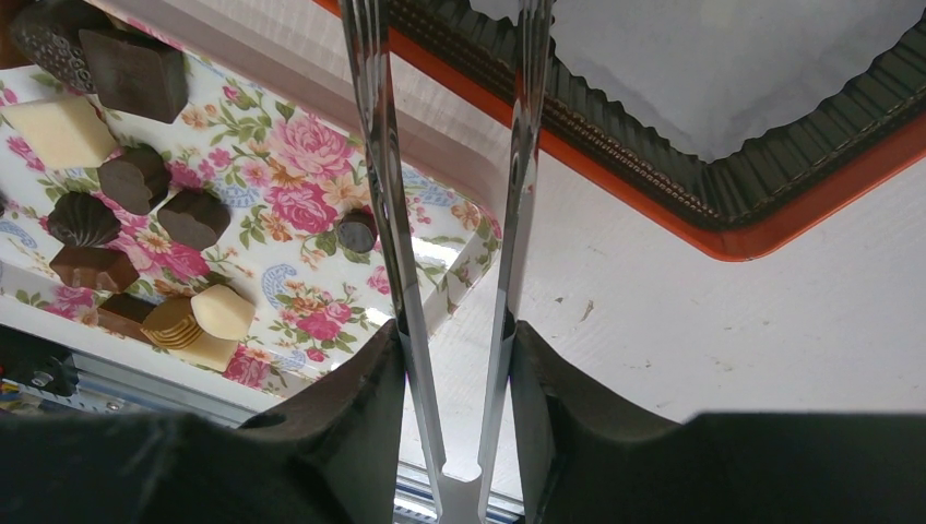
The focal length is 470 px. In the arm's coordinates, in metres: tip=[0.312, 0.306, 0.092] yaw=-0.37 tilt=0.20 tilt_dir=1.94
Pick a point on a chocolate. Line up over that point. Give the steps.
Chocolate: pixel (137, 64)
Spot straight below the gripper: (479, 217)
Error right in the image ≈ -0.120 m
Error up in the image ≈ 0.058 m
Image right, in the arm's axes = (cos(yaw), sin(yaw)) = (cos(-0.37), sin(-0.37)) = (0.932, -0.362)
Image up, in the arm's axes = (-sin(yaw), cos(yaw)) = (0.362, 0.932)
Move = error right × image right + error up × image up = -0.120 × (0.932, -0.362) + 0.058 × (0.362, 0.932) = (-0.091, 0.097) m
New position = tip + move = (0.312, 0.306) + (-0.091, 0.097) = (0.221, 0.403) m
Distance to move = √((-0.091)² + 0.097²) = 0.133 m
Lined up before the move (within 0.02 m)? 0.133 ≥ 0.02, so no
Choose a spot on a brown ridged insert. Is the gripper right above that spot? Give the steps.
Brown ridged insert: pixel (724, 193)
Spot straight below the gripper: (479, 217)
Error right in the image ≈ 0.079 m
Error up in the image ≈ 0.033 m
Image right, in the arm's axes = (cos(yaw), sin(yaw)) = (cos(-0.37), sin(-0.37)) = (0.932, -0.362)
Image up, in the arm's axes = (-sin(yaw), cos(yaw)) = (0.362, 0.932)
Move = error right × image right + error up × image up = 0.079 × (0.932, -0.362) + 0.033 × (0.362, 0.932) = (0.086, 0.002) m
New position = tip + move = (0.312, 0.306) + (0.086, 0.002) = (0.398, 0.308) m
Distance to move = √(0.086² + 0.002²) = 0.086 m
Lined up (within 0.02 m)? 0.086 ≥ 0.02, so no
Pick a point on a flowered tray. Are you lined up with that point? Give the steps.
Flowered tray: pixel (249, 147)
Spot straight below the gripper: (479, 217)
Error right in the image ≈ -0.099 m
Error up in the image ≈ 0.018 m
Image right, in the arm's axes = (cos(yaw), sin(yaw)) = (cos(-0.37), sin(-0.37)) = (0.932, -0.362)
Image up, in the arm's axes = (-sin(yaw), cos(yaw)) = (0.362, 0.932)
Move = error right × image right + error up × image up = -0.099 × (0.932, -0.362) + 0.018 × (0.362, 0.932) = (-0.086, 0.053) m
New position = tip + move = (0.312, 0.306) + (-0.086, 0.053) = (0.226, 0.359) m
Distance to move = √((-0.086)² + 0.053²) = 0.101 m
Lined up (within 0.02 m)? 0.101 ≥ 0.02, so no
